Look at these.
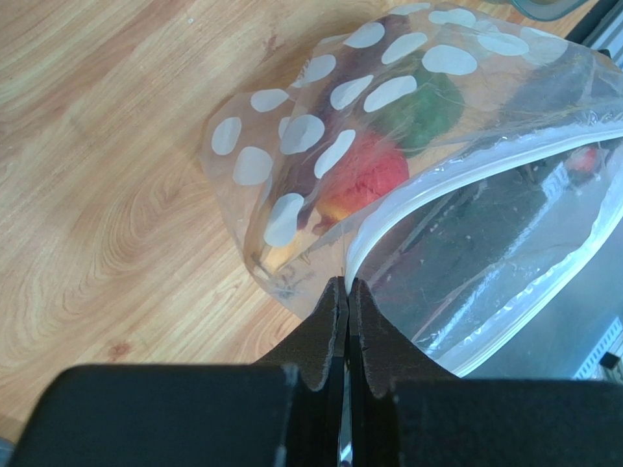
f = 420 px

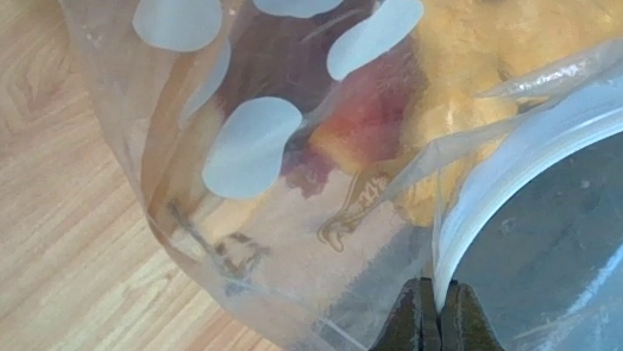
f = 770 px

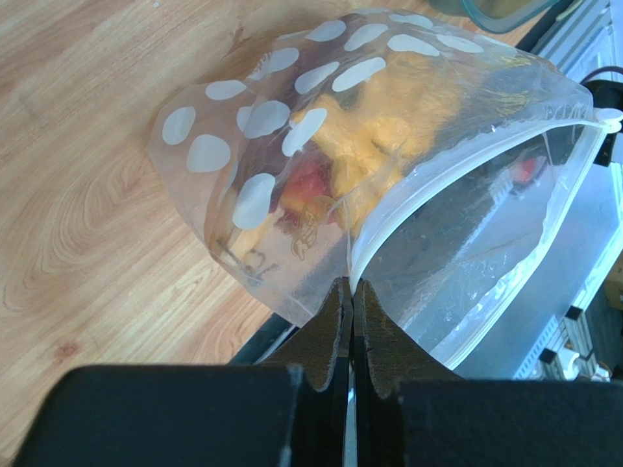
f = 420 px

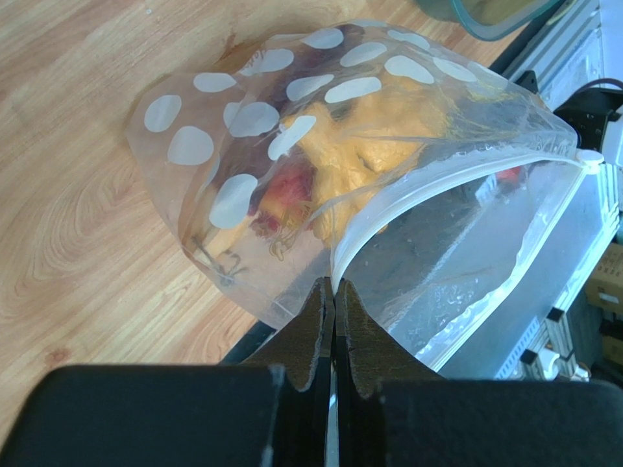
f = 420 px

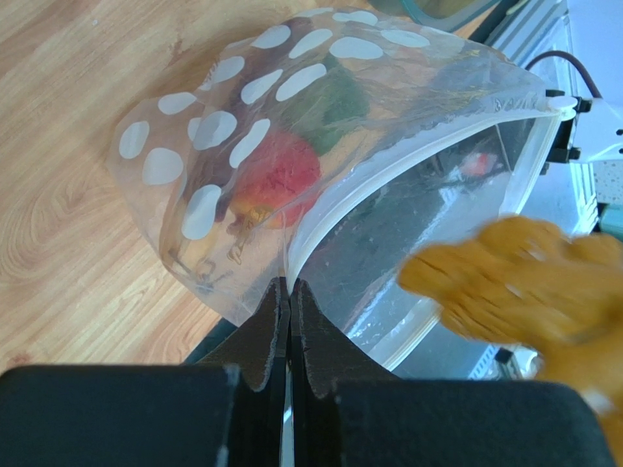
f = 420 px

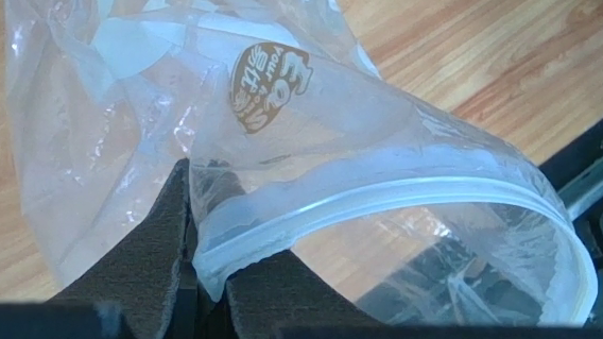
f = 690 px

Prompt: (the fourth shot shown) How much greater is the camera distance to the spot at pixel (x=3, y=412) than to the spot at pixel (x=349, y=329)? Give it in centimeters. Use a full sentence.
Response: The offset in depth of the spot at pixel (x=3, y=412) relative to the spot at pixel (x=349, y=329) is 20.6cm.

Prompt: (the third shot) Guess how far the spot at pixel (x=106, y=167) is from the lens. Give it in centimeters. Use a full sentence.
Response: The spot at pixel (x=106, y=167) has a depth from the camera of 30.6cm.

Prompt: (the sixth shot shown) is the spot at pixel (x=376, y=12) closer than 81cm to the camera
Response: Yes

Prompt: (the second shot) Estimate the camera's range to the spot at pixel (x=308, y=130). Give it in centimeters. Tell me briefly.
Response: The spot at pixel (x=308, y=130) is at a depth of 17.7cm.

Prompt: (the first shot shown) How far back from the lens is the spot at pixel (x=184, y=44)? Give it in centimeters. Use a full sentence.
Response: The z-distance from the camera to the spot at pixel (x=184, y=44) is 30.6cm.

